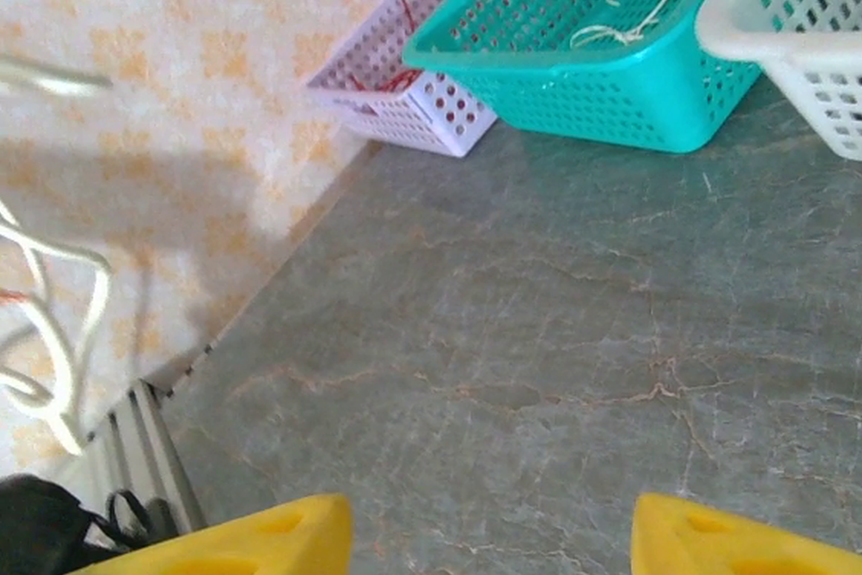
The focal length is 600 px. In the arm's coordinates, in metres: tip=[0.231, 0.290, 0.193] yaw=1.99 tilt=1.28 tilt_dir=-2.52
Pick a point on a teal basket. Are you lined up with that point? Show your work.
Teal basket: at (656, 92)
Going straight down, the gripper lands: below the image
Offset right in the image ≈ 0.039 m
Offset up in the image ≈ 0.256 m
Image right, in the arm's axes = (cos(yaw), sin(yaw)) = (cos(1.99), sin(1.99)) = (-0.407, 0.913)
Image up, in the arm's axes = (-sin(yaw), cos(yaw)) = (-0.913, -0.407)
Move = offset right * image right + offset up * image up = 0.039 * (-0.407, 0.913) + 0.256 * (-0.913, -0.407) = (-0.250, -0.069) m
New position = tip + move = (0.231, 0.290) + (-0.250, -0.069) = (-0.019, 0.221) m
Distance to move = sqrt((-0.250)^2 + (-0.069)^2) = 0.259 m
Lined up (within 0.02 m)? 0.259 >= 0.02, so no
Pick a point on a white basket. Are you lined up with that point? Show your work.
White basket: at (823, 8)
Going straight down, the gripper lands: below the image
Offset right in the image ≈ 0.126 m
Offset up in the image ≈ 0.273 m
Image right, in the arm's axes = (cos(yaw), sin(yaw)) = (cos(1.99), sin(1.99)) = (-0.407, 0.913)
Image up, in the arm's axes = (-sin(yaw), cos(yaw)) = (-0.913, -0.407)
Move = offset right * image right + offset up * image up = 0.126 * (-0.407, 0.913) + 0.273 * (-0.913, -0.407) = (-0.301, 0.004) m
New position = tip + move = (0.231, 0.290) + (-0.301, 0.004) = (-0.070, 0.294) m
Distance to move = sqrt((-0.301)^2 + 0.004^2) = 0.301 m
Lined up (within 0.02 m)? 0.301 >= 0.02, so no
